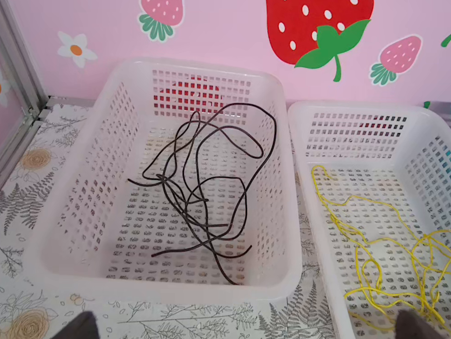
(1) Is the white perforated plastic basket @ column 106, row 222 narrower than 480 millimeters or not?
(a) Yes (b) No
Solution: a
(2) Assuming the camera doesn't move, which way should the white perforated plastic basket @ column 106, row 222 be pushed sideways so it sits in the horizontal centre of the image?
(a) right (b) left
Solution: a
